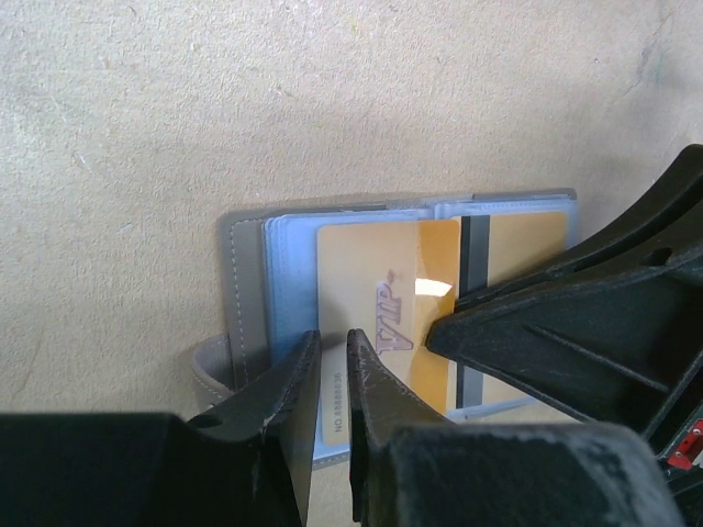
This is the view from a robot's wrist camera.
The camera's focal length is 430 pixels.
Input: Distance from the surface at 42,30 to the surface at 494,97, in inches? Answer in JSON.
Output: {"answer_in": 6.0}
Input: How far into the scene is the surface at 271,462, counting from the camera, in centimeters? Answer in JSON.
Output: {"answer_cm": 6.1}
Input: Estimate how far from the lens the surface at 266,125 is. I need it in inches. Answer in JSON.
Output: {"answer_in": 5.3}
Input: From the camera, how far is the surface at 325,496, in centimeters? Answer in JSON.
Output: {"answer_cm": 17.8}
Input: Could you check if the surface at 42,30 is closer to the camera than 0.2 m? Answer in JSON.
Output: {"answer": true}
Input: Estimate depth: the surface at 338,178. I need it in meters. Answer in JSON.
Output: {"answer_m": 0.150}
